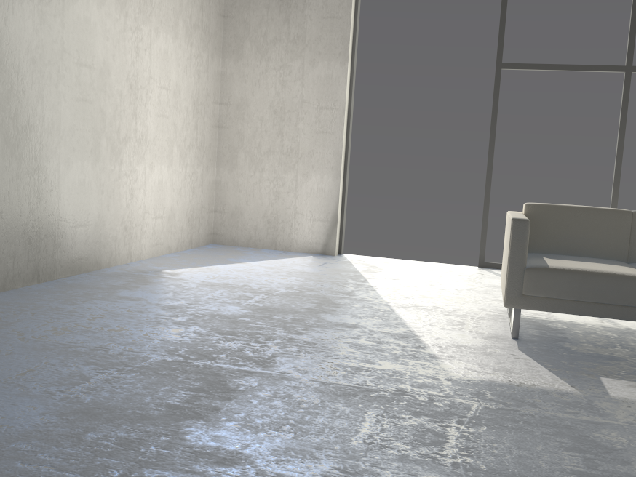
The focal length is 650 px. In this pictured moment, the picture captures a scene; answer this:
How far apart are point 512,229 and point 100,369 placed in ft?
6.43

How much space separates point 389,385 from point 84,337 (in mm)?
1294

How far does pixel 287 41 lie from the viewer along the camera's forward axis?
575 cm

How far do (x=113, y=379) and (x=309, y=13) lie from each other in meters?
4.29

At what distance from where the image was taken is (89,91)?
13.3 feet

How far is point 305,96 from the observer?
5.75 meters

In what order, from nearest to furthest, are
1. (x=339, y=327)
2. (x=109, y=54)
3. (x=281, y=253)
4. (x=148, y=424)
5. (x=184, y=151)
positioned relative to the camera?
(x=148, y=424) → (x=339, y=327) → (x=109, y=54) → (x=184, y=151) → (x=281, y=253)

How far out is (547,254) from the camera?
3.54 metres

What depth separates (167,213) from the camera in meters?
5.20

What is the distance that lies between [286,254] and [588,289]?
10.1ft

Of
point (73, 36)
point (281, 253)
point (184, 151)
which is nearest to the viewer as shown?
point (73, 36)

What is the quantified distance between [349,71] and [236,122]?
1131 mm

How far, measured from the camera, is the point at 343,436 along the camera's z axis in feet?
6.14

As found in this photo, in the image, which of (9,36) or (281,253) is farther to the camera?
(281,253)

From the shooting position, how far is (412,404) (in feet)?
7.12

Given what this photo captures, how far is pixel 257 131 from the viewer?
5889mm

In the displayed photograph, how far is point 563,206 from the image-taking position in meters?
3.60

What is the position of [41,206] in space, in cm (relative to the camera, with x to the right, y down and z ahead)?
(-159, -19, 372)

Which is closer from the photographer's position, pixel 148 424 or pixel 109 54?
pixel 148 424

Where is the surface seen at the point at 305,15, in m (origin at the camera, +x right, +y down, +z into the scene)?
(-0.11, -1.97, 5.68)

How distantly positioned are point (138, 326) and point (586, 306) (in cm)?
209

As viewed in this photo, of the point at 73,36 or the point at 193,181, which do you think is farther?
the point at 193,181

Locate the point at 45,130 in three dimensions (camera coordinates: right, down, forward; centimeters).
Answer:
(-156, -62, 369)
